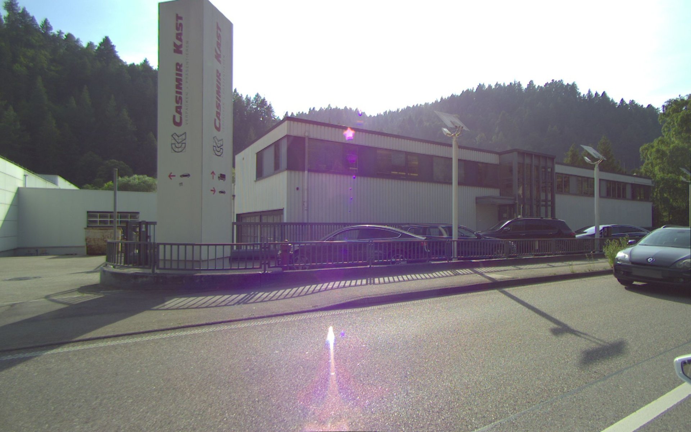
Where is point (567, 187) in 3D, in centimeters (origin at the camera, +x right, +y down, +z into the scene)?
(1804, -245, 2921)

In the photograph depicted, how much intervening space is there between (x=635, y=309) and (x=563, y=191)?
26400 millimetres

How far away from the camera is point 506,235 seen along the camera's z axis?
1165 cm

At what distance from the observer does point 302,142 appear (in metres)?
17.0

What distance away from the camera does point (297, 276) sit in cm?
770

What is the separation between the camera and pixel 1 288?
7.16 m

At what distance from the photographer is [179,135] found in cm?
785

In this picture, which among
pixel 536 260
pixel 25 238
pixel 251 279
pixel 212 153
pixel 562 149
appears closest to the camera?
pixel 251 279

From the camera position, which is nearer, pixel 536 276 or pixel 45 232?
pixel 536 276

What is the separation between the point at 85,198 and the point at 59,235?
4374 millimetres

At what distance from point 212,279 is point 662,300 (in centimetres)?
872

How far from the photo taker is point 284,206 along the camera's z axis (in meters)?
16.5

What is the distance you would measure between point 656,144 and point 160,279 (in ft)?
176

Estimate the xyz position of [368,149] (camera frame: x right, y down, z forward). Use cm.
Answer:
(110, -356, 1898)

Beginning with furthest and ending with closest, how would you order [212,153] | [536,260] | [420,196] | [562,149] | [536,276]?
[562,149] > [420,196] > [536,260] > [536,276] > [212,153]

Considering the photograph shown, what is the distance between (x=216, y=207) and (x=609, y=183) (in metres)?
40.1

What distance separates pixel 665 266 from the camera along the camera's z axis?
8.32m

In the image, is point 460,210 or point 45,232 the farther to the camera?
point 45,232

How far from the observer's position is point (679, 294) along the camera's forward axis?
7.43m

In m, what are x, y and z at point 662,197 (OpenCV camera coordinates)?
(33.58, -2.13, 37.88)

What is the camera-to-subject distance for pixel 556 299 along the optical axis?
6.66m

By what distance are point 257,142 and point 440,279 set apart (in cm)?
1527
